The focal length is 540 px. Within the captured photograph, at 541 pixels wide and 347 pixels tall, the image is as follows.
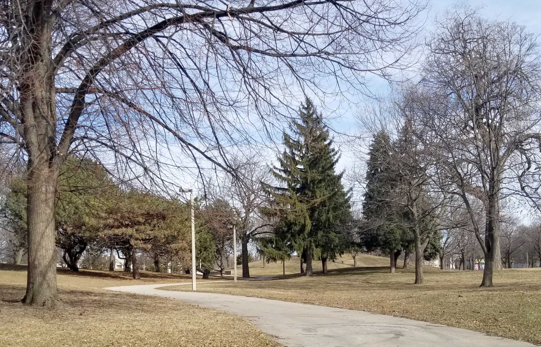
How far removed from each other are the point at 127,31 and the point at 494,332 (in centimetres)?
887

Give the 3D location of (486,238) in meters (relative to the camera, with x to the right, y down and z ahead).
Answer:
(9.77, 2.94, 24.42)

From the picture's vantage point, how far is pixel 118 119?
22.8 ft

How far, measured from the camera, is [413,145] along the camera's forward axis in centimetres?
2490

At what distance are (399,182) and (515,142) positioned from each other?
19.9 ft

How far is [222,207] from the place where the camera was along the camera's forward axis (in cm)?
952

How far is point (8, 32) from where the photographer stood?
700 cm

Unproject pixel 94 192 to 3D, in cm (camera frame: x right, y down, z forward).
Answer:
(-417, 46, 1295)

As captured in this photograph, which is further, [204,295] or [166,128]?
[204,295]

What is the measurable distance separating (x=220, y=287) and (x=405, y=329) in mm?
22350

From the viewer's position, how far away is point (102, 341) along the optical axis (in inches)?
349

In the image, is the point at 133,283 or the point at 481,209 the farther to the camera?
the point at 133,283

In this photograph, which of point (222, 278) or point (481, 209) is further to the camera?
point (222, 278)

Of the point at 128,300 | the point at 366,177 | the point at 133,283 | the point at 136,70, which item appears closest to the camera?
the point at 136,70

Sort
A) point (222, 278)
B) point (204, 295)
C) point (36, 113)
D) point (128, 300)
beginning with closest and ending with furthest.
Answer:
point (36, 113), point (128, 300), point (204, 295), point (222, 278)

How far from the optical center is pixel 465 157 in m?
22.9

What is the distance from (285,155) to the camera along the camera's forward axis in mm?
8585

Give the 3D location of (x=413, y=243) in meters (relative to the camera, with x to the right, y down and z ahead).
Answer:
(11.88, 5.83, 45.00)

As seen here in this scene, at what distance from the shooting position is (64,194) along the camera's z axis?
122 ft

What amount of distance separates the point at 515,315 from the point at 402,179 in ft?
46.5

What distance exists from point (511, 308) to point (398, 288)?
13604 mm

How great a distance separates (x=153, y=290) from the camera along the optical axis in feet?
92.1

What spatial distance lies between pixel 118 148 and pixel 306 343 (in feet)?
15.6
